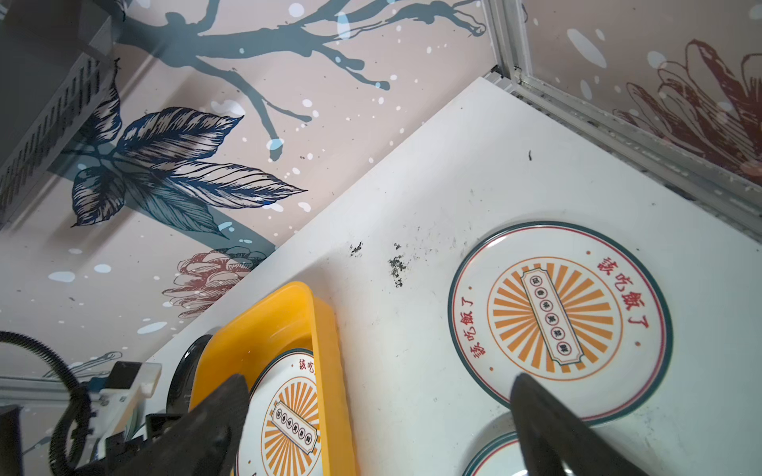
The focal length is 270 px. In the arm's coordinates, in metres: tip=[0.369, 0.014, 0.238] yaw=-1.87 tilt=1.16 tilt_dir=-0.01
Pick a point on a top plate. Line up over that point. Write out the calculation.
Top plate: at (557, 309)
Going straight down, the gripper lands at: (510, 417)
Offset right in the picture ≈ 0.065 m
Offset up in the picture ≈ 0.084 m
Picture right, in the arm's axes = (cos(yaw), sin(yaw)) = (cos(-1.87), sin(-1.87)) = (-0.295, -0.956)
Picture up, in the arm's axes = (-sin(yaw), cos(yaw)) = (0.956, -0.295)
Move = offset right × picture right + offset up × picture up = 0.065 × (-0.295, -0.956) + 0.084 × (0.956, -0.295) = (0.061, -0.087) m
Target = tip + move = (0.369, 0.014) + (0.061, -0.087) = (0.430, -0.073) m
Length of the move = √(0.061² + (-0.087)²) = 0.106 m
Already lined up (within 0.02 m)? 0.106 ≥ 0.02, so no
